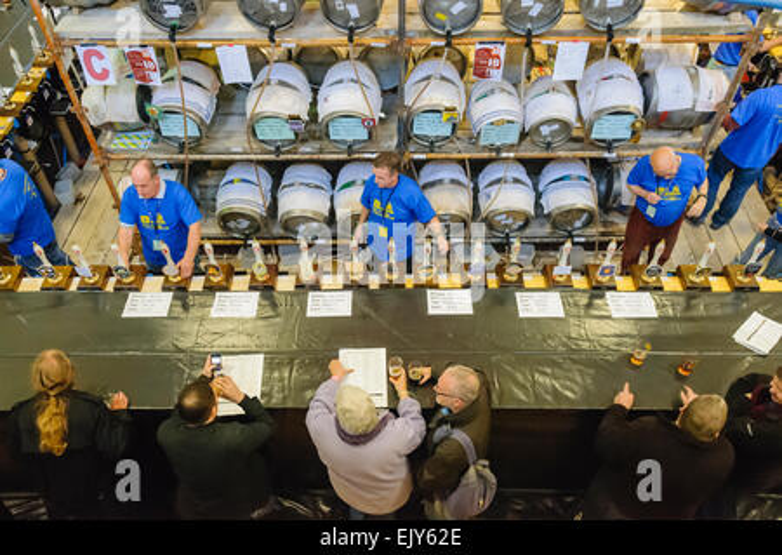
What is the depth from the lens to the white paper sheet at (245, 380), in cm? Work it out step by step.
Edge pixels: (242, 353), (238, 415)
Actual size across the line of sight ≈ 31.0 cm
Size in the image = sqrt((242 - 238)^2 + (415 - 353)^2) = 62 px
Focal length ≈ 610 px
Depth = focal length * actual size / size in the image = 610 * 31.0 / 62 = 305.0 cm
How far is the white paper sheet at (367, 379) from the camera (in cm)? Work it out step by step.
Edge pixels: (378, 347), (378, 407)
Actual size across the line of sight ≈ 29.8 cm
Size in the image = 407 - 347 = 60 px
Depth = focal length * actual size / size in the image = 610 * 29.8 / 60 = 303.0 cm
